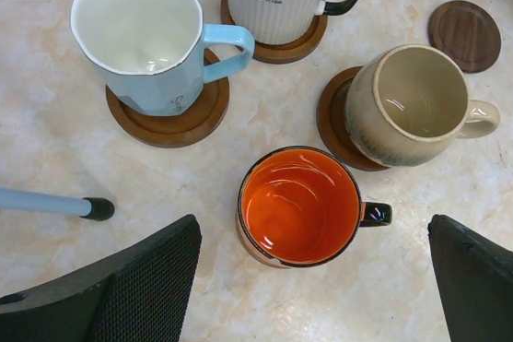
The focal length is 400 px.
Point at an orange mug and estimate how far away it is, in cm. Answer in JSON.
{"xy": [303, 211], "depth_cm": 36.2}
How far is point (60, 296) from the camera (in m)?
0.07
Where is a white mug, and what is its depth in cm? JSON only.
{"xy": [143, 35], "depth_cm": 32.9}
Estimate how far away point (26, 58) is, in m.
0.36
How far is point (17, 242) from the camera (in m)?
0.33
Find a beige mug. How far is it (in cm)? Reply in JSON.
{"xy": [412, 110], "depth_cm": 37.7}
